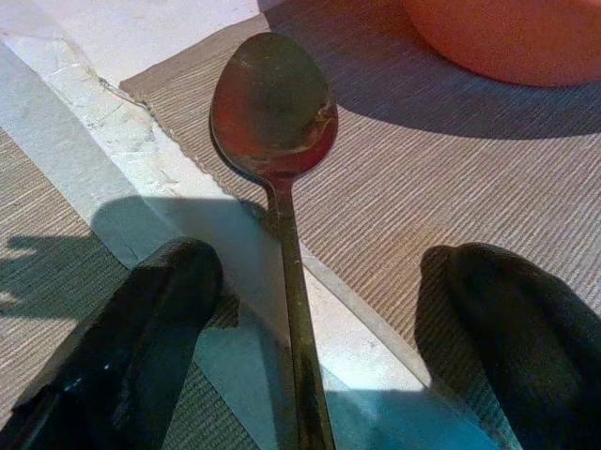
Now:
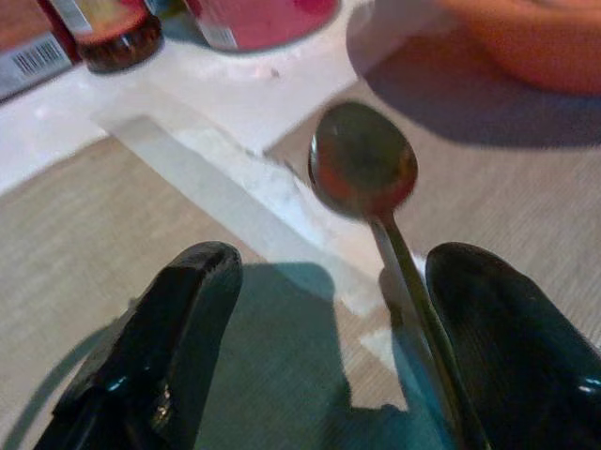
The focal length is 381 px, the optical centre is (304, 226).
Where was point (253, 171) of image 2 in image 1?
[101, 104]
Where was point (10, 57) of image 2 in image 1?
out of view
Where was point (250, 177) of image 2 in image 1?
[95, 112]
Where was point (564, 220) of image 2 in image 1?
[444, 215]
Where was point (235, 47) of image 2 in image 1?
out of view
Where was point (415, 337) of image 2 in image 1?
[249, 339]
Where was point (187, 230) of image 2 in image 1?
out of view
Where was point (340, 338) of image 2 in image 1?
hidden
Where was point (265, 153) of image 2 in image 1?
[123, 85]
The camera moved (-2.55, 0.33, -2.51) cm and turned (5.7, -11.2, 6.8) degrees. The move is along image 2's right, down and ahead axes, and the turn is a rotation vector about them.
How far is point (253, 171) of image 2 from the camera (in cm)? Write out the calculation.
Same point in image 1: (101, 104)
Lens distortion: small
Without the rotation = (101, 104) rotated by (-5.7, 11.2, -6.8) degrees = (183, 171)
Disparity in x = 183 - 253 = -70 px
Pixels from centre = 183 - 304 = -121 px
Depth = (focal length * move right - pixels from centre * move ahead) / disparity = (381 * (-2.55) - (-121) * (-2.51)) / (-70) = (-971.55 - 303.71) / (-70) = -1275.26 / (-70) = 18.2 cm
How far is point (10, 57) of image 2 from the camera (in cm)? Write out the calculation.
Same point in image 1: out of view, so can't triangulate
Depth by eye ≈ 27.1 cm
